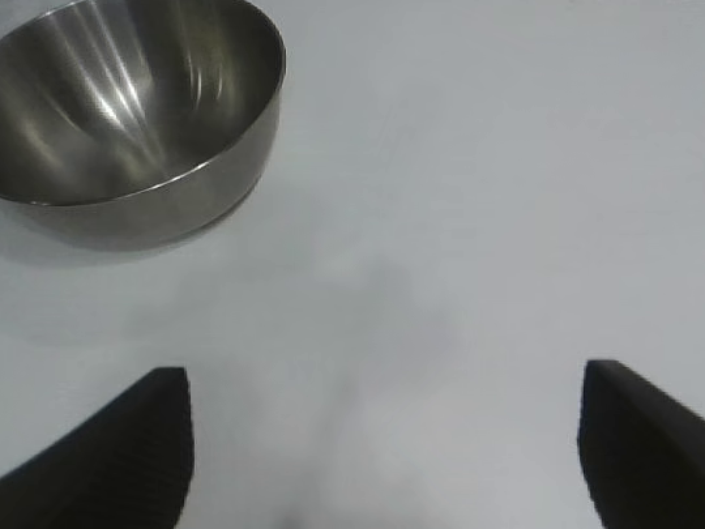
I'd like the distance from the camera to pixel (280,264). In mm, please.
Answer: 431 millimetres.
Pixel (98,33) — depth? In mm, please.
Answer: 484 millimetres.
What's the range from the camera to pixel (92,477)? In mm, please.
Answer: 86 millimetres.
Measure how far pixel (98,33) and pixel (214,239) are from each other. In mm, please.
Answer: 179 millimetres.
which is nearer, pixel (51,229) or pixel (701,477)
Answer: Pixel (701,477).
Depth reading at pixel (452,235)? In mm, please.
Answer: 440 millimetres.
